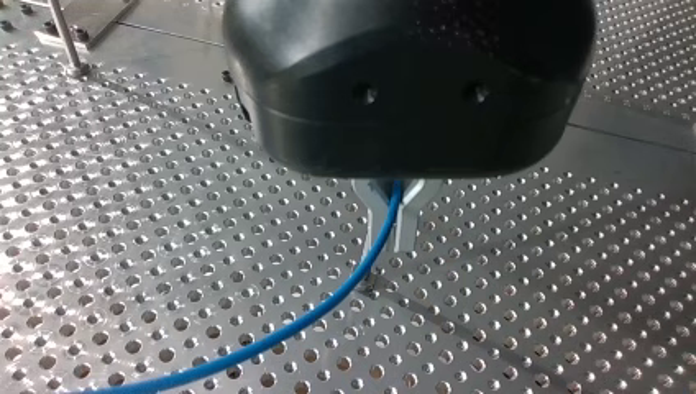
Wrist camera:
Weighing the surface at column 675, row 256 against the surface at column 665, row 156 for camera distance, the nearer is the surface at column 675, row 256.
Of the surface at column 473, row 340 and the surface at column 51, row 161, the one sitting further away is the surface at column 51, row 161.
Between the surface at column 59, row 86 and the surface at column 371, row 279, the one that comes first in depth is the surface at column 371, row 279.
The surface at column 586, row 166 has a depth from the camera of 43.6 cm.
